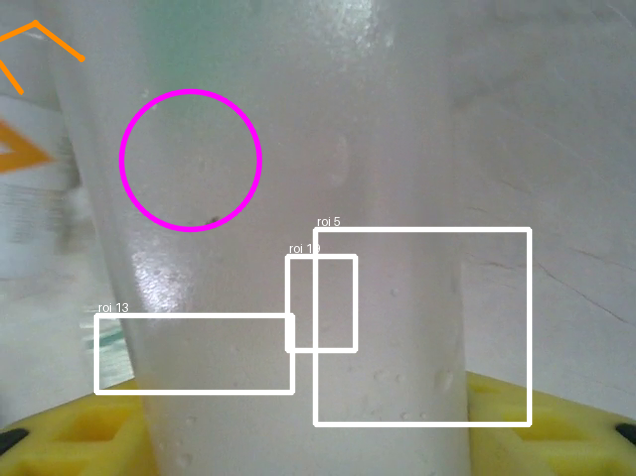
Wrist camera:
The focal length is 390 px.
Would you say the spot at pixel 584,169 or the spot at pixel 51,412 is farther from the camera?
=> The spot at pixel 584,169.
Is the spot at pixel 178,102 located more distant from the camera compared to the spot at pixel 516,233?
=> No.
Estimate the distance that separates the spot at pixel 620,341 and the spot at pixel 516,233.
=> ~7 cm.
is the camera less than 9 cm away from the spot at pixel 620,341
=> No.
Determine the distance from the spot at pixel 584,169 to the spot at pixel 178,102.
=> ~20 cm.
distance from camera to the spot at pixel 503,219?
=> ~20 cm.
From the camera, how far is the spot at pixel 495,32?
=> ~19 cm.
